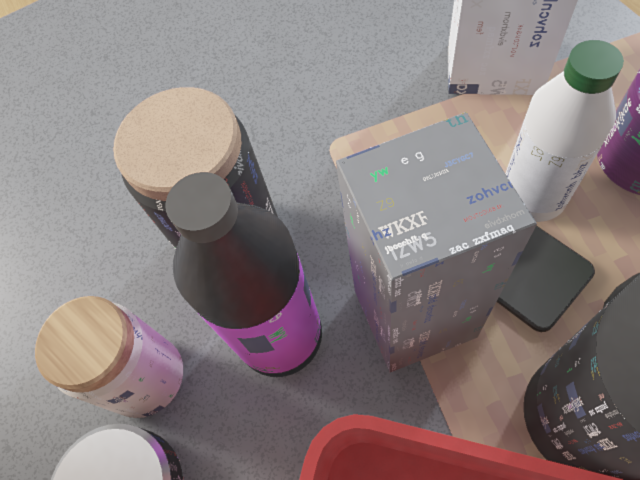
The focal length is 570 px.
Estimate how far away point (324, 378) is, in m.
0.424
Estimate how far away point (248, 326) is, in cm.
31.2
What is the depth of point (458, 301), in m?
0.319
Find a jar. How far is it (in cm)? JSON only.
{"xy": [108, 358], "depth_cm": 33.7}
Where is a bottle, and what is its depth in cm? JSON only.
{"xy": [565, 129], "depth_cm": 35.8}
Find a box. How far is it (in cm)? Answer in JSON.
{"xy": [430, 237], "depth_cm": 25.7}
